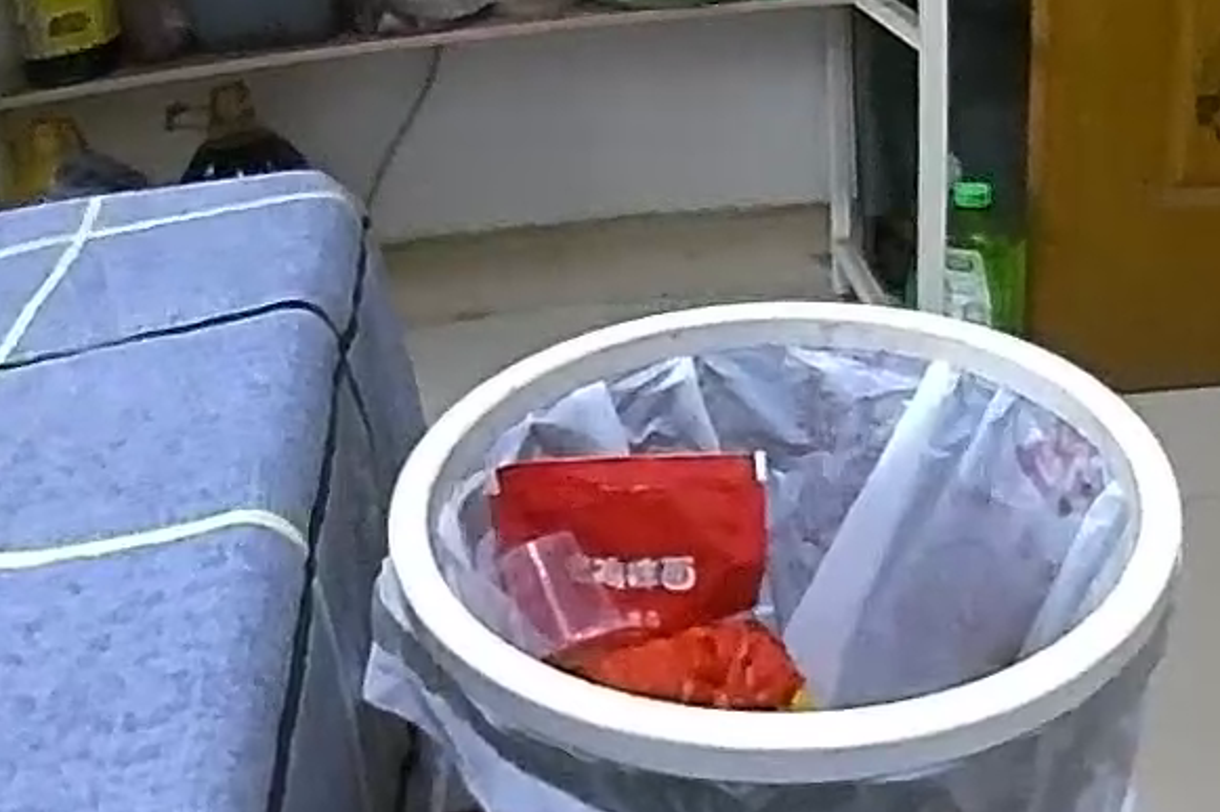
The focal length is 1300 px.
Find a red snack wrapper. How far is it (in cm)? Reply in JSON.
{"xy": [666, 529], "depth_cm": 43.7}
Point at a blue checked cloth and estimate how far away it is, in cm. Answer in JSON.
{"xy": [3, 529], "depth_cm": 35.4}
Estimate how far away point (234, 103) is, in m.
1.279
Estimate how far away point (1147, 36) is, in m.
1.079
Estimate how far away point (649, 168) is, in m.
1.484
